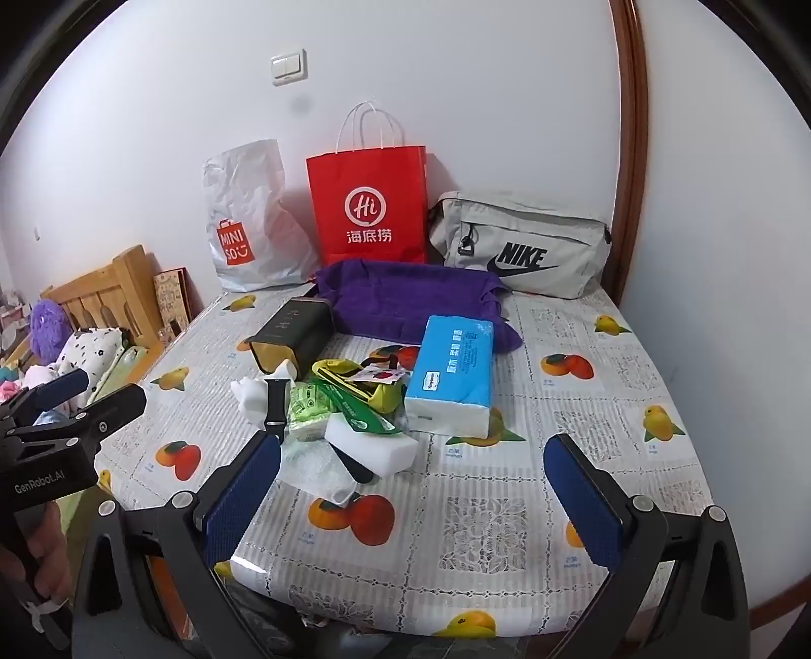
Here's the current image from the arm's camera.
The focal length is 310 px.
Q1. When grasped by the same hand, would the blue tissue pack stick out further from the fingers than the white plastic bag seen at (260,248)?
A1. no

Q2. Set down on a tray, which would leave less free space on it, the blue tissue pack or the white plastic bag seen at (260,248)?
A2. the white plastic bag

Q3. If the hand sits mid-frame, which side of it, right or left, has less room to spare because of the white plastic bag seen at (260,248)?
A3. left

Q4. Would panning the wrist camera slightly right bring the white plastic bag seen at (260,248) nearer the image centre?
A4. no

